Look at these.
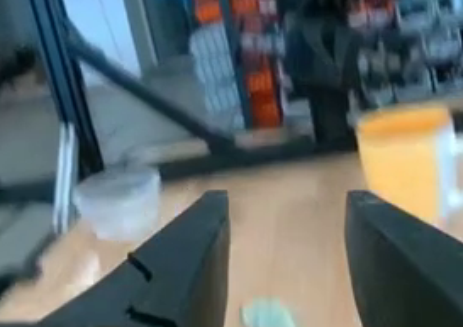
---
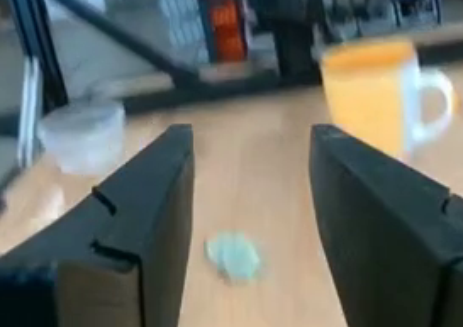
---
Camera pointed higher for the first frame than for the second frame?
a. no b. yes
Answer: b
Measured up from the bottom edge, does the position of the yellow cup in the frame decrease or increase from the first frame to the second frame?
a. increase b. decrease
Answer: a
